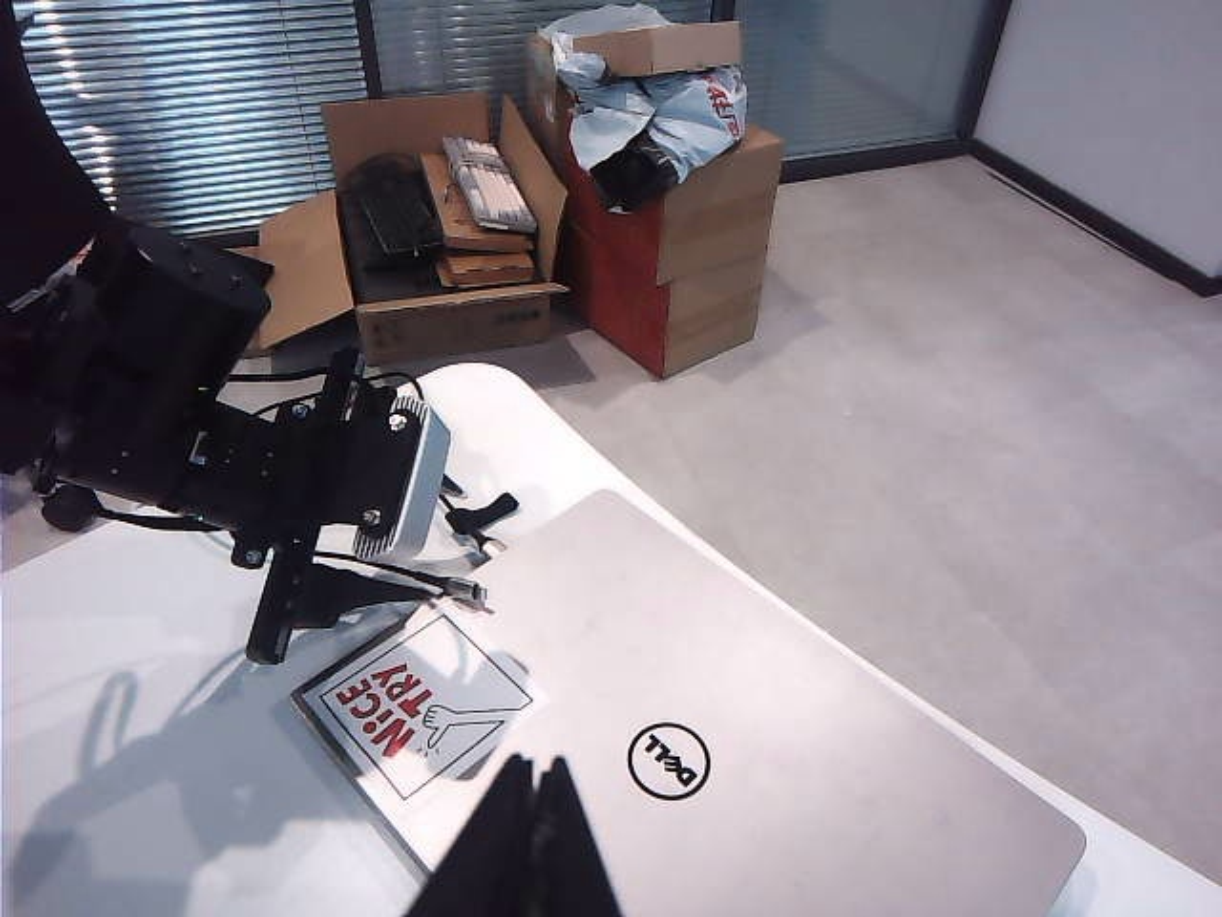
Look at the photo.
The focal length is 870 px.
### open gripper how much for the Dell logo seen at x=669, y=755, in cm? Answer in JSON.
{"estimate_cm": 3.9}

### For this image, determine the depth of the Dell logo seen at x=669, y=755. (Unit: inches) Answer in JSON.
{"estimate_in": 16.7}

